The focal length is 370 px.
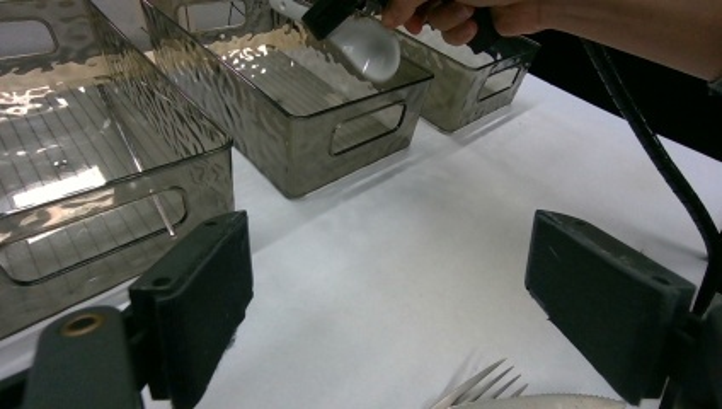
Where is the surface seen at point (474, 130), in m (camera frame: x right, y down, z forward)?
(0.129, -0.085, 0.421)

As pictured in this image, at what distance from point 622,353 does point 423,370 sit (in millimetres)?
162

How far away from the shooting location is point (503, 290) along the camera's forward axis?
266 mm

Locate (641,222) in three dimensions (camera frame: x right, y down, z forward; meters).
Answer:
(0.269, 0.017, 0.352)

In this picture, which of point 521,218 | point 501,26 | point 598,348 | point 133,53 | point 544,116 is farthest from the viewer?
point 544,116

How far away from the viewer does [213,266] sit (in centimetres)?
7.8

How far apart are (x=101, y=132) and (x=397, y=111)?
0.831 feet

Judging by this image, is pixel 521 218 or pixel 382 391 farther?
pixel 521 218

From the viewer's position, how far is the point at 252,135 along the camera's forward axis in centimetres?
29.3

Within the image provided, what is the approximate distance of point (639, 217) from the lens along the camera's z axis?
0.358m

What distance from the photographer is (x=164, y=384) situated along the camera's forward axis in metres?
0.068

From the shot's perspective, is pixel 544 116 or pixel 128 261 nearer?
pixel 128 261

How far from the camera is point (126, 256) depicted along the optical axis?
208mm

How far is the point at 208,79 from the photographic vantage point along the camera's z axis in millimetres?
312

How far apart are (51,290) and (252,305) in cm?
10.2

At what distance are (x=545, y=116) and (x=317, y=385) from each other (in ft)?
1.439

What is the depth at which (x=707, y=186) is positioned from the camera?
1.385 feet
